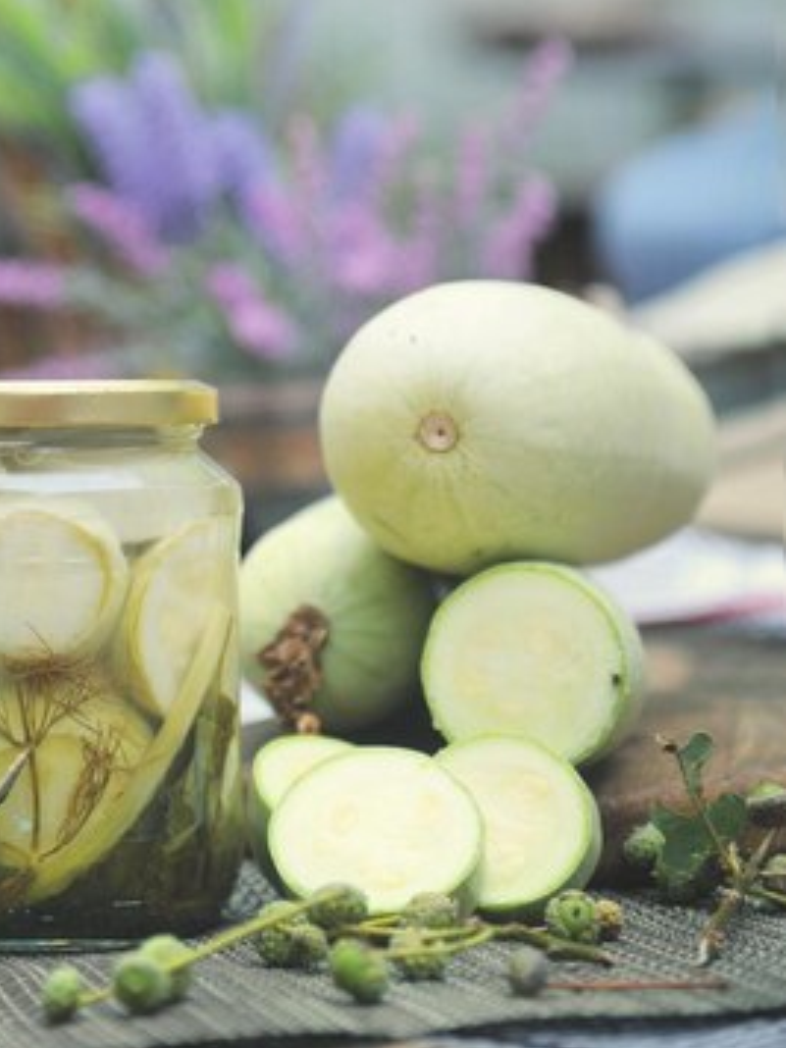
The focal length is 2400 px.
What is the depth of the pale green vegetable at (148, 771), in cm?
71.1
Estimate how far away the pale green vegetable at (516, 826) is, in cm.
76.7
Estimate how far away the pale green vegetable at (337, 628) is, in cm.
86.4
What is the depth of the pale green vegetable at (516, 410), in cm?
83.7
